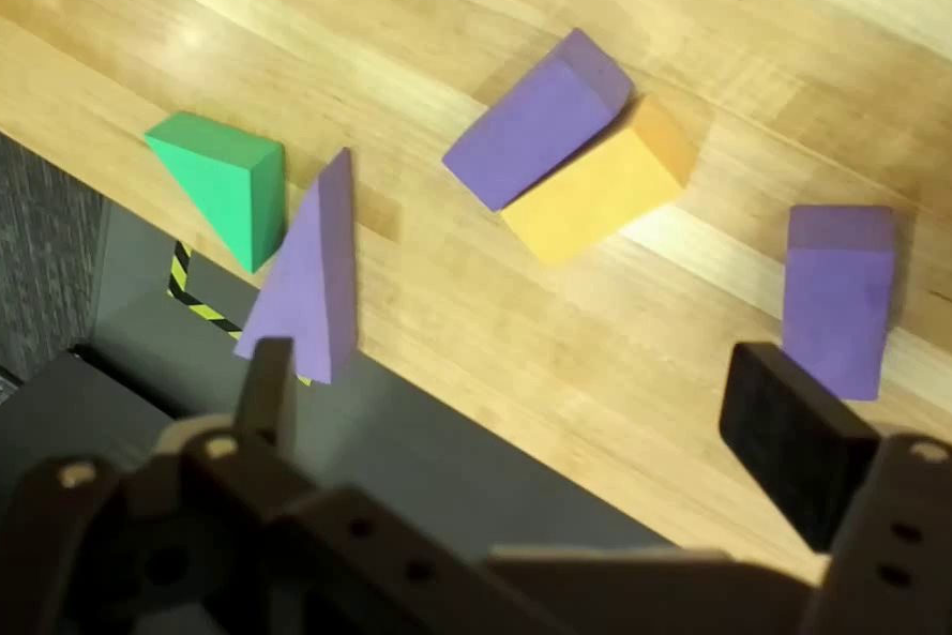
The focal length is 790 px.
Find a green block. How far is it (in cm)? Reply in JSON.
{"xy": [222, 162], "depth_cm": 43.1}
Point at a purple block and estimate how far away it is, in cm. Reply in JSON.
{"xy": [841, 239], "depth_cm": 31.5}
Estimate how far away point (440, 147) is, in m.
0.41
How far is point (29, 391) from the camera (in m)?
2.37
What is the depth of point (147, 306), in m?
2.29
